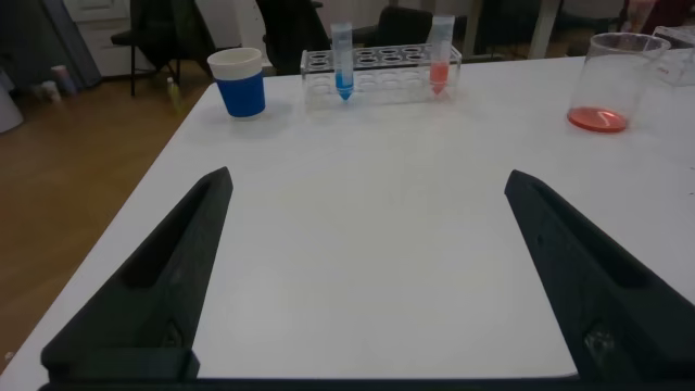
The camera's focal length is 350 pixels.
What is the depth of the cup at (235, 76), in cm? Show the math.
Real size ≈ 10.4 cm
Edge pixels: (233, 49), (238, 116)
Size in pixels = √((238 - 233)² + (116 - 49)²) = 67 px
Depth = focal length × real size / size in pixels = 350 × 10.4 / 67 = 54.3 cm
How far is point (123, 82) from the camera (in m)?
2.81
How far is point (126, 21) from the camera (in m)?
2.60
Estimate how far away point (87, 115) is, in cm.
234.9
